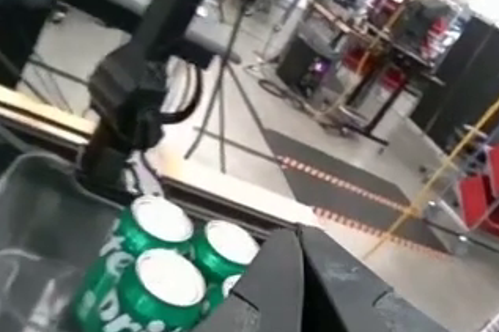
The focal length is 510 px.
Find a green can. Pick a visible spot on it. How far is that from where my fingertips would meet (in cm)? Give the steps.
Where the fingertips would meet: pixel (291, 249), depth ≈ 10.9 cm
Green can: pixel (155, 225), depth ≈ 41.3 cm
Ahead = object depth − fingertip depth = 41.3 − 10.9 = 30.4 cm
Right of the fingertips ≈ -8.1 cm
Down from the fingertips ≈ 3.3 cm
Total distance = √(ahead² + right² + down²) = √(30.4² + (-8.1)² + 3.3²) = 31.6 cm
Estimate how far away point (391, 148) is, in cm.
493.0
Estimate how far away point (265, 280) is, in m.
0.08
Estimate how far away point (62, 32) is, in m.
3.14
